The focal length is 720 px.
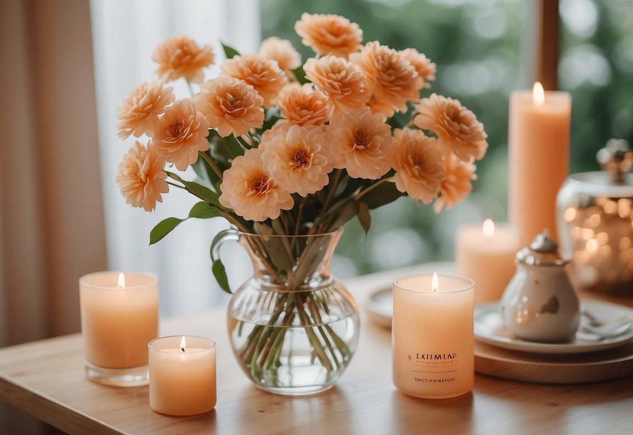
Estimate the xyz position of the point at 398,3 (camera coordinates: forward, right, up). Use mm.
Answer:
(4285, 485, 1267)

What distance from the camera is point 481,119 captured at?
454 centimetres

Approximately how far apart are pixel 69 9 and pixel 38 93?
0.16 metres

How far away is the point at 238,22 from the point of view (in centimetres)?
169

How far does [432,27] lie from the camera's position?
4.35 metres

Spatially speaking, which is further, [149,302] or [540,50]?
[540,50]

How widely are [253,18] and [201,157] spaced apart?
3.16 ft

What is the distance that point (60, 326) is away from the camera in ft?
4.47

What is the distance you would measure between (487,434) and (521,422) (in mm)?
52

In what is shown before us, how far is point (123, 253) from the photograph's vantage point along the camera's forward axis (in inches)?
60.4

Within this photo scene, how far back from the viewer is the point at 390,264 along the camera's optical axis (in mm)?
4380

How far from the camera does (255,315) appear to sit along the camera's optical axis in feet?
2.75

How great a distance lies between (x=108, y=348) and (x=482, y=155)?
0.49m

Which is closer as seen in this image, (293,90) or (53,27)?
(293,90)

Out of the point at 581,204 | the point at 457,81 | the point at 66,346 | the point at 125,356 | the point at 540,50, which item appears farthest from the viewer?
the point at 457,81

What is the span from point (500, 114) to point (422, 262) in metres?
1.02

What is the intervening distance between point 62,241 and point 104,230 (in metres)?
0.08

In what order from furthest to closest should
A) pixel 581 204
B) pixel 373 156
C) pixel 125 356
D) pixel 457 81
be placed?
pixel 457 81 → pixel 581 204 → pixel 125 356 → pixel 373 156

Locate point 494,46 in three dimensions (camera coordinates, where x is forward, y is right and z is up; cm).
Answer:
(436, 108, 103)

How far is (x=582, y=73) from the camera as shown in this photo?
159 inches

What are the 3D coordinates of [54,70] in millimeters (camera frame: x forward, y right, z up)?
(1302, -472, 265)

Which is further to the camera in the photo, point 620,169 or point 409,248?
point 409,248

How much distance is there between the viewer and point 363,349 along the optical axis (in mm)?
1009
